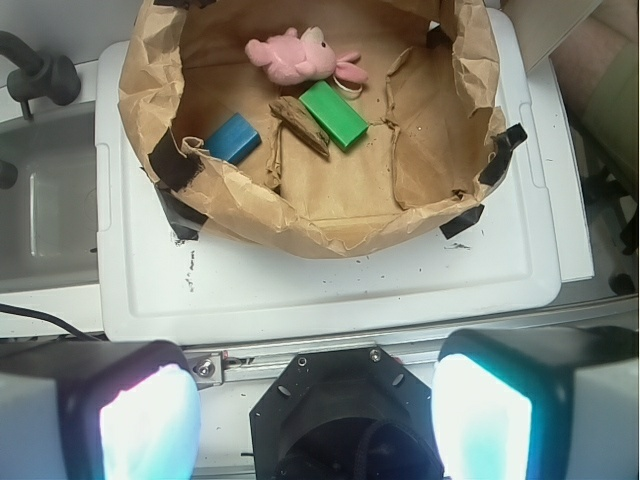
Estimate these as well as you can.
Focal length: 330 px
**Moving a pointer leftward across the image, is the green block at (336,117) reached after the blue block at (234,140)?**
no

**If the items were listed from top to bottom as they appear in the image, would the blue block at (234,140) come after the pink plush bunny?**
yes

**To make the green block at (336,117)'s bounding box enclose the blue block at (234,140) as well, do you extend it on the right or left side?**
left

